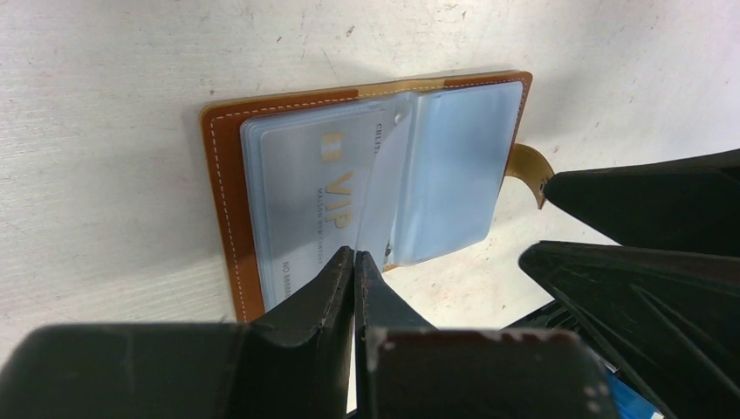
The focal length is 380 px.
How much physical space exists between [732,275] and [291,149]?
5.49 inches

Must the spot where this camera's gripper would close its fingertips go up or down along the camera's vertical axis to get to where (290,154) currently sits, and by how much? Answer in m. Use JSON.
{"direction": "up", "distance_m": 0.038}

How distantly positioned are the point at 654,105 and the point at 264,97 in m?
0.320

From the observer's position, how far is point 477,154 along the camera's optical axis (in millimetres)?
190

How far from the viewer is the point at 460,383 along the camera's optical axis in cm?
3.0

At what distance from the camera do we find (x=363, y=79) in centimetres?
14.6

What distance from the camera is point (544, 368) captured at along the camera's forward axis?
0.031m

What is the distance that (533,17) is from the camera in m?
0.179

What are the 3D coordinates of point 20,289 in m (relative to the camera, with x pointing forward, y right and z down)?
(0.118, -0.110, 0.024)

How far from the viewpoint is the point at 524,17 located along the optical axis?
176mm

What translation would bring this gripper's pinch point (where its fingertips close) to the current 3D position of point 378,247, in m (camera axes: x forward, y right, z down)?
(0.042, 0.010, 0.000)

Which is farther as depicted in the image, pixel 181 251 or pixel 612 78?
pixel 612 78

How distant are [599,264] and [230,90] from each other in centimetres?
13.5

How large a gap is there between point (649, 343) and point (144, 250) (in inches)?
7.06

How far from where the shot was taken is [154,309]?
0.148m

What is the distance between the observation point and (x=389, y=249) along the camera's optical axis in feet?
0.655

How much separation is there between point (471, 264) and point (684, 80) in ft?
0.793

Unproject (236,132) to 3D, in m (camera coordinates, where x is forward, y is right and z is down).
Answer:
(0.126, -0.044, -0.027)

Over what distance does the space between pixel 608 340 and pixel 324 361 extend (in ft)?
0.379

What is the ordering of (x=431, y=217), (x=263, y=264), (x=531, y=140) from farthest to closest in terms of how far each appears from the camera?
1. (x=531, y=140)
2. (x=431, y=217)
3. (x=263, y=264)

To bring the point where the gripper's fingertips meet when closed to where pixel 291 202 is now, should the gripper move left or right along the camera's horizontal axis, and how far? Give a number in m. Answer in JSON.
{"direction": "left", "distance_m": 0.024}

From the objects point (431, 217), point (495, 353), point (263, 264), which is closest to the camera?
point (495, 353)

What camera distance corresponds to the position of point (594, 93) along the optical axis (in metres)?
0.243

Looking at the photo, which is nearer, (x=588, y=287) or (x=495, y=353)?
(x=495, y=353)

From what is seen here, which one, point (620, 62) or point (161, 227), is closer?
point (161, 227)

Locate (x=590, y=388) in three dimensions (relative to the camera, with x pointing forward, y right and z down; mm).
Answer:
(30, 18, 14)

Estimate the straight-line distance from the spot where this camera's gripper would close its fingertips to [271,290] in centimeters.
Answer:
4.2
